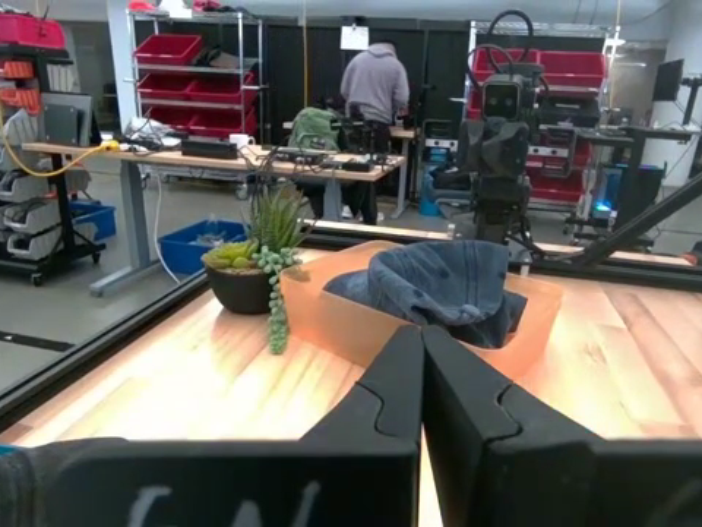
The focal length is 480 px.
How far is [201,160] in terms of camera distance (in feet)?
7.354

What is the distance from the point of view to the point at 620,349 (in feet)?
1.660

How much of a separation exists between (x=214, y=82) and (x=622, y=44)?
3714mm

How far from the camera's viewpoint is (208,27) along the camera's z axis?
4899mm

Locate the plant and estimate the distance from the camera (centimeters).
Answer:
(262, 259), 52.5 centimeters

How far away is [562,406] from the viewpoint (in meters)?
0.404

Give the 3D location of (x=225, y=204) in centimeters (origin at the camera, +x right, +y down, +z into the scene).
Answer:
(-106.7, -50.8, 414.4)

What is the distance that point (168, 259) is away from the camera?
9.809ft

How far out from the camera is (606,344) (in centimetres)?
51.2

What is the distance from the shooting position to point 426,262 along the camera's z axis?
1.602ft

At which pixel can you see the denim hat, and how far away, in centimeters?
(440, 286), 46.8 centimeters

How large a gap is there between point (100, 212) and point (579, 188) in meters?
3.507

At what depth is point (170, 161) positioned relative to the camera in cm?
225.6

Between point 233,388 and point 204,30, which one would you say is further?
point 204,30

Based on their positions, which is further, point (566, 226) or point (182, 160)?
point (566, 226)

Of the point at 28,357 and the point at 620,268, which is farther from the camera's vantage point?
the point at 28,357

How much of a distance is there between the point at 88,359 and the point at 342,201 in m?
2.572

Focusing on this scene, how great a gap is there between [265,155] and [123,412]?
2.123 metres

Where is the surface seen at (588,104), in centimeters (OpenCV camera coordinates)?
(179.7, -119.9, 346.7)
